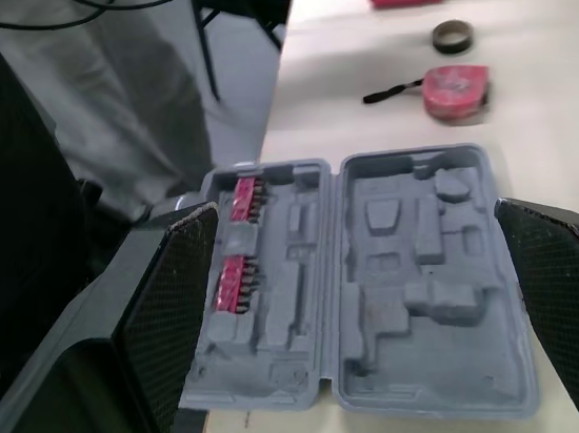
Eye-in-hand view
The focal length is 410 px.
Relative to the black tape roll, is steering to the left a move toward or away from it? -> Away from
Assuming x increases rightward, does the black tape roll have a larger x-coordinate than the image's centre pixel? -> Yes
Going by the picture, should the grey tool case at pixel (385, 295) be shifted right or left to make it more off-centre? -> Right
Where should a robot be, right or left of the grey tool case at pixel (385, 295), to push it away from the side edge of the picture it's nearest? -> Right
